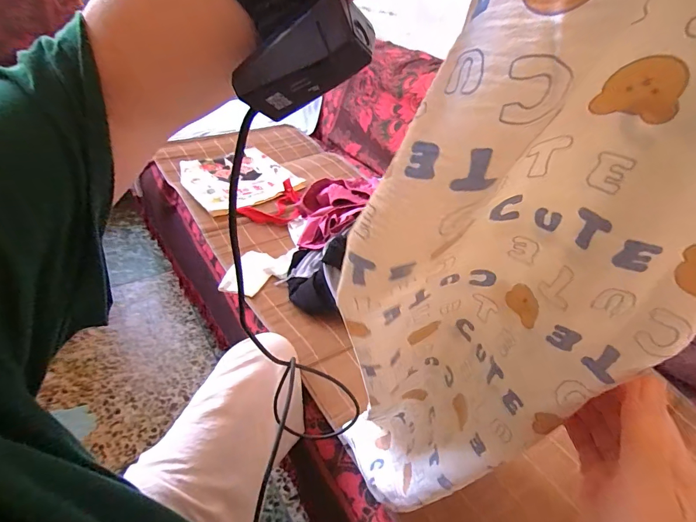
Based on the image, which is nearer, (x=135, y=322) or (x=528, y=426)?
(x=528, y=426)

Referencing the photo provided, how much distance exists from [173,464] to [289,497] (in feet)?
1.67

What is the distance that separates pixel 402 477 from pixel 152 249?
142.8 centimetres

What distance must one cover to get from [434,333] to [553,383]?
120 millimetres

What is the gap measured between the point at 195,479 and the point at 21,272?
436 mm

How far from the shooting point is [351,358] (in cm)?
72.6

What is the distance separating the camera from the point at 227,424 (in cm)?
55.6

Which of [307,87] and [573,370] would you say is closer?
[307,87]

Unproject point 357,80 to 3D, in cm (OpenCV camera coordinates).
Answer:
(3.3, -65.0, 137.9)

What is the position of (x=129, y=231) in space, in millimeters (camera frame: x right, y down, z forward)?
(-912, -123, 1595)

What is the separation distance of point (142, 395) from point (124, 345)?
0.647 feet

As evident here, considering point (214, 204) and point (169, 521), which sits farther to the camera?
point (214, 204)

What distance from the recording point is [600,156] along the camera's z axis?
0.614ft

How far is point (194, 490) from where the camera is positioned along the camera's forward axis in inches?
20.07

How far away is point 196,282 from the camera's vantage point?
4.073 ft

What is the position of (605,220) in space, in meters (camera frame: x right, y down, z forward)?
(0.129, -0.020, 0.192)

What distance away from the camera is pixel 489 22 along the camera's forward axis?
0.14 metres

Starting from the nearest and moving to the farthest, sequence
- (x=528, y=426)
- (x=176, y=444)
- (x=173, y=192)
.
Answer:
(x=528, y=426)
(x=176, y=444)
(x=173, y=192)

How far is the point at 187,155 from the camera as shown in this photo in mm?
1274

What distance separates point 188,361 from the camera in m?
1.18

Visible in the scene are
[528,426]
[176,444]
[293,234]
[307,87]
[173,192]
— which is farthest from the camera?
[173,192]

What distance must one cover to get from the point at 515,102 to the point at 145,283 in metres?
1.50

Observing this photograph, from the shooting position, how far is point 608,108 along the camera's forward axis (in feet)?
0.57
